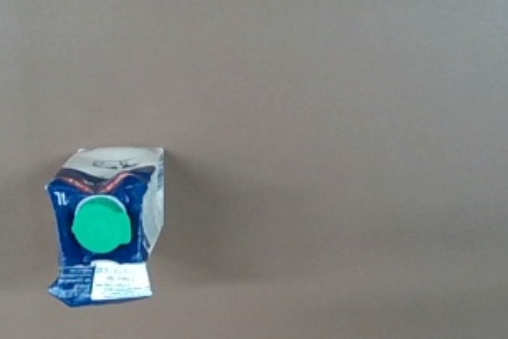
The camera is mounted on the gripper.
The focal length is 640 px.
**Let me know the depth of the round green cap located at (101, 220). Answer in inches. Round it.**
~15 in

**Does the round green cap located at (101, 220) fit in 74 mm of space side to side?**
Yes

